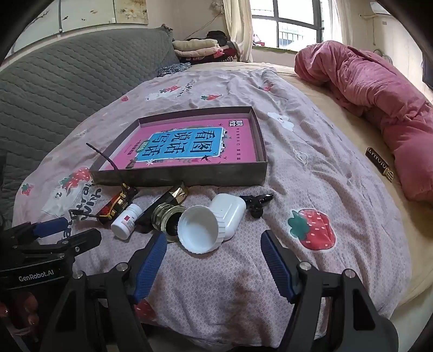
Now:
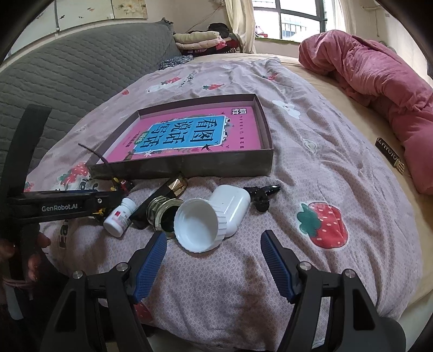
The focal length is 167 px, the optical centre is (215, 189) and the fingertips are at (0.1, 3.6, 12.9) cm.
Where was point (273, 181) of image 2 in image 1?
[266, 190]
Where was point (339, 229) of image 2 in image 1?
[327, 233]
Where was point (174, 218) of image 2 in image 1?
[178, 223]
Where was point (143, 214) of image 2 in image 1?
[147, 219]
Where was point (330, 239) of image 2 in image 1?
[318, 242]
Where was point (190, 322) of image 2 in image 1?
[193, 317]
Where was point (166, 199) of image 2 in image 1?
[170, 206]
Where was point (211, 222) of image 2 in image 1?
[212, 226]
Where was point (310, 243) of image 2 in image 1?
[300, 245]
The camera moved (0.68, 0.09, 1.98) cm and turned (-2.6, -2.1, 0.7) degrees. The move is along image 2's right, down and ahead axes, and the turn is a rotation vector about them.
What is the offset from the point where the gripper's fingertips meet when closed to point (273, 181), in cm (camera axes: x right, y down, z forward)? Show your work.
In image 1: (266, 190)
Lens distortion: small
Corrected for the turn = (266, 190) rotated by (2.6, 2.1, -0.7) degrees = (273, 182)
Parallax in y = 182 - 181 = 1 px, too small to triangulate
Depth by eye ~ 18.8 cm
Right of the camera ~ 6.9 cm
Down from the camera ~ -1.0 cm
From the fingertips = (right, down, depth) - fingertips = (6.9, -1.0, 18.8) - (0.1, 3.6, 12.9) = (6.8, -4.6, 5.9) cm
Between the fingers? no
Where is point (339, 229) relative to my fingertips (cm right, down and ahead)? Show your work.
In image 1: (327, 233)
Lens distortion: too large to triangulate
Depth by eye ~ 13.9 cm
Right of the camera ~ 13.5 cm
Down from the camera ~ 4.3 cm
From the fingertips = (right, down, depth) - fingertips = (13.5, 4.3, 13.9) - (0.1, 3.6, 12.9) = (13.4, 0.7, 1.0) cm
Between the fingers? no
